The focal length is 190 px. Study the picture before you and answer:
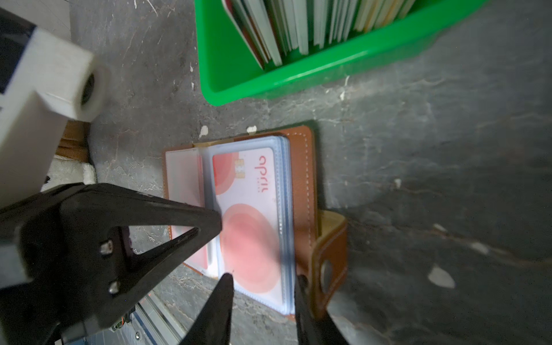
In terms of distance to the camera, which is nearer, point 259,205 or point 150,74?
point 259,205

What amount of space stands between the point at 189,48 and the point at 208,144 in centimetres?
8.1

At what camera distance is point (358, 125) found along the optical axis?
0.291ft

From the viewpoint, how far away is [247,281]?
0.125 m

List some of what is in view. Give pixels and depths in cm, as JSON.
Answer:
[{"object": "green tray", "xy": [269, 81], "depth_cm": 6.8}]

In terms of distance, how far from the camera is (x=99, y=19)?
0.949 feet

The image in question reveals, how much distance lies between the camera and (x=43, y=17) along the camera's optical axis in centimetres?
42.6

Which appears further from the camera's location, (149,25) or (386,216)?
(149,25)

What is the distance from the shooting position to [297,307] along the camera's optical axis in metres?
0.089

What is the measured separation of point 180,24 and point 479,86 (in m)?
0.199

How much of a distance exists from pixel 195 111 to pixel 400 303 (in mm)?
174

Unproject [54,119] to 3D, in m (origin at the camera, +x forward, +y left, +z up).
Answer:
(0.097, 0.105, 0.026)

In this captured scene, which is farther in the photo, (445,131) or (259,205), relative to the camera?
(259,205)

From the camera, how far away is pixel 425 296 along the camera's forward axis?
0.078 metres

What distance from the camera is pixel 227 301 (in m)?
0.083

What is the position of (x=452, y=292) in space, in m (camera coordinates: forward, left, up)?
(0.073, -0.072, -0.042)

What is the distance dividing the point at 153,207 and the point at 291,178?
0.267ft

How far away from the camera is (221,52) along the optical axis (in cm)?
9.1
